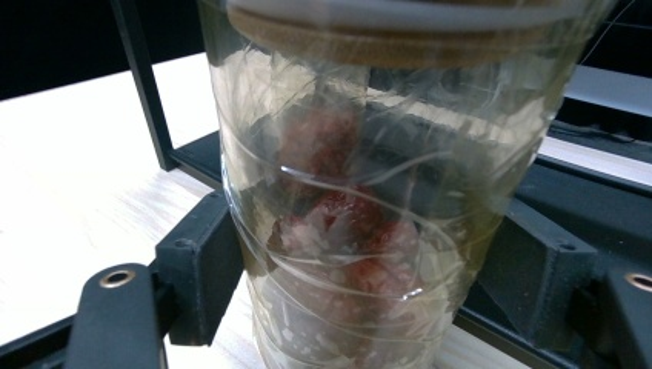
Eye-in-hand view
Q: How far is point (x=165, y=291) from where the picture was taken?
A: ~6.5 cm
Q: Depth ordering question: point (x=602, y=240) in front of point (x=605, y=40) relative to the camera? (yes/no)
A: Yes
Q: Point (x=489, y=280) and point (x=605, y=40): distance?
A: ~170.8 cm
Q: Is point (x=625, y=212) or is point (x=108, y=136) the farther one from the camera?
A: Point (x=108, y=136)
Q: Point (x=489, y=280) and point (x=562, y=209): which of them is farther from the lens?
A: Point (x=562, y=209)
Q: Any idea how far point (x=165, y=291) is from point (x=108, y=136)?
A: ~29.4 cm
